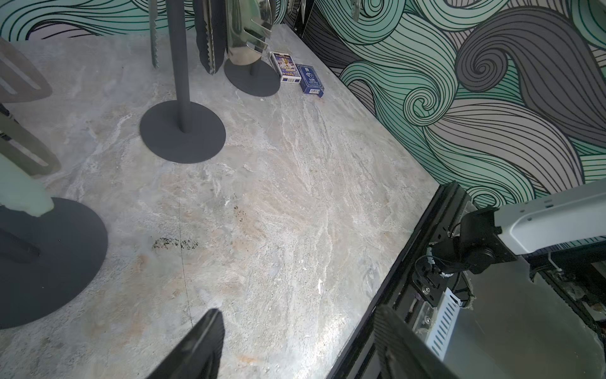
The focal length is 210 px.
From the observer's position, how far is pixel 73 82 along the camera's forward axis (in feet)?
1.194

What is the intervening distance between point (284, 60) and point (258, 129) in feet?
0.883

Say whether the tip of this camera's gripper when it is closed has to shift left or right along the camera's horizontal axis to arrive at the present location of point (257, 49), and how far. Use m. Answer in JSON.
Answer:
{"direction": "left", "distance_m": 0.046}

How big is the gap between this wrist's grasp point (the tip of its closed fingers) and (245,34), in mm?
250

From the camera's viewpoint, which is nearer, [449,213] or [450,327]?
[450,327]

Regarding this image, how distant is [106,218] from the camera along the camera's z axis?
11.48 inches

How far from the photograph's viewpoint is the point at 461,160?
0.636 meters

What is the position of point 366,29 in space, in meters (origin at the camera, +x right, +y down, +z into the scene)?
(0.208, -0.469, 0.650)

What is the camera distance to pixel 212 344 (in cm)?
8.1

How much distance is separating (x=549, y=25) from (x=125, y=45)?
0.871m

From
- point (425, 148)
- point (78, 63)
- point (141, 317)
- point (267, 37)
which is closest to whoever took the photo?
point (267, 37)

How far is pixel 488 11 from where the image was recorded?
1.559 feet

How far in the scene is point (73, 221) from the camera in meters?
0.276

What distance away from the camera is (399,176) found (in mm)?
578

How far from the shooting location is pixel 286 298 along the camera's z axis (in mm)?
331

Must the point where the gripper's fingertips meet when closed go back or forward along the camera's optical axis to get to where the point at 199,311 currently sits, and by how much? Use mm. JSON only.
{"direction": "forward", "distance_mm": 187}

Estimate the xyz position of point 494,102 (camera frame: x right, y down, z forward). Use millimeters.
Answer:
(492, -215, 534)

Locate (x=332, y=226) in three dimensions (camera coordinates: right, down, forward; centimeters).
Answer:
(6.6, 6.3, 42.2)

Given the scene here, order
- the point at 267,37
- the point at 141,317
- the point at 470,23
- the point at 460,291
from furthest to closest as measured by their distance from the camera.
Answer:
the point at 470,23 > the point at 460,291 > the point at 141,317 > the point at 267,37

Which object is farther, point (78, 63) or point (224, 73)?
point (224, 73)

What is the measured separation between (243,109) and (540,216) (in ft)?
1.792

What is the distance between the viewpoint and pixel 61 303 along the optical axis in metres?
0.238

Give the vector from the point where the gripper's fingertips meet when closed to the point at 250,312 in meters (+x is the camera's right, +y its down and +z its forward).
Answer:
(-0.070, 0.110, 0.209)

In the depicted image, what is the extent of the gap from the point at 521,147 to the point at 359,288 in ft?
1.805

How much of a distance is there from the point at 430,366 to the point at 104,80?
0.565m

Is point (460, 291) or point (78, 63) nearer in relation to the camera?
point (78, 63)

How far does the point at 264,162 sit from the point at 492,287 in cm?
60.9
